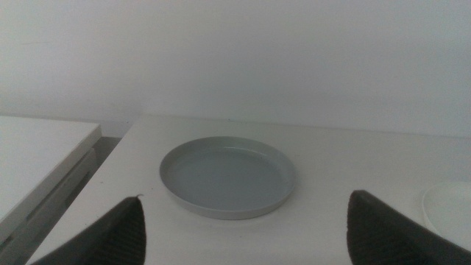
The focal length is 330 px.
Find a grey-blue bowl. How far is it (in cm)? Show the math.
Pixel: (226, 177)
Endpoints: (160, 178), (295, 178)
Apparent span = 295 - 160 = 135 px
Actual span ≈ 17.9 cm
Depth = focal length · actual span / apparent span = 330 · 17.9 / 135 = 43.8 cm
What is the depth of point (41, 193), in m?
0.43
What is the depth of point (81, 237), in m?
0.09
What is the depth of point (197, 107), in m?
0.64
